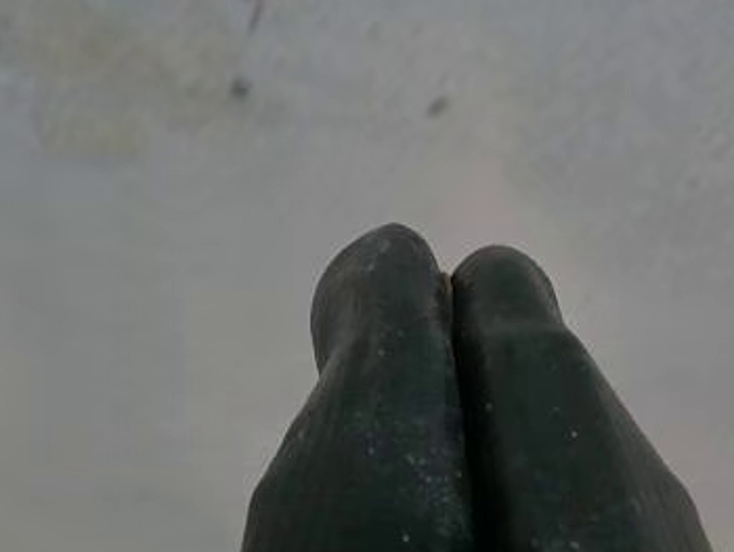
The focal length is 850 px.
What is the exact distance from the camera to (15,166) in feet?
0.88

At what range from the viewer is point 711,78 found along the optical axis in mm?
183

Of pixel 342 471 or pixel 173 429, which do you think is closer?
pixel 342 471

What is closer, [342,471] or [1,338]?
[342,471]

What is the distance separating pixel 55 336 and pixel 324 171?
134mm

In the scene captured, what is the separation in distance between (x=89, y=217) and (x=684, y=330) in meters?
0.18

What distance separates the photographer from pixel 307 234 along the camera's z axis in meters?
0.24

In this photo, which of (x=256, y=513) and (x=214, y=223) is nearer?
(x=256, y=513)

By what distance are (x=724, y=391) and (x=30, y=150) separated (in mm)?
213

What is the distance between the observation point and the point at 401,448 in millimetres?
63

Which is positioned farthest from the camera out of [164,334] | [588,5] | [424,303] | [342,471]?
[164,334]

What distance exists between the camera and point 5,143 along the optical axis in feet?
0.87

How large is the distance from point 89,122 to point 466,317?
0.643 ft

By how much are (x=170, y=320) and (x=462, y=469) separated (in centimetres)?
22.5

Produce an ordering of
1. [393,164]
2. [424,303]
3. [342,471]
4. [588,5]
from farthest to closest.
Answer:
[393,164] → [588,5] → [424,303] → [342,471]

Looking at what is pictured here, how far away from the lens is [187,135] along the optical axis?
0.24 metres

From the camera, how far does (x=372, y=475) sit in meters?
0.06

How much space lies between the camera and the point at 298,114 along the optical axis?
0.735 ft

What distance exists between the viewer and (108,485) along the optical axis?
339mm

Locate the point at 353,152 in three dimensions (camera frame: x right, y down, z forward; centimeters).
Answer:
(-0.4, -3.3, 22.4)

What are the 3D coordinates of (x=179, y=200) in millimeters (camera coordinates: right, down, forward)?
(-56, -23, 253)

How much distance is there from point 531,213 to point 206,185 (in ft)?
0.31

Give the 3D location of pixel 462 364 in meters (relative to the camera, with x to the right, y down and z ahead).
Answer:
(0.009, 0.008, 0.078)
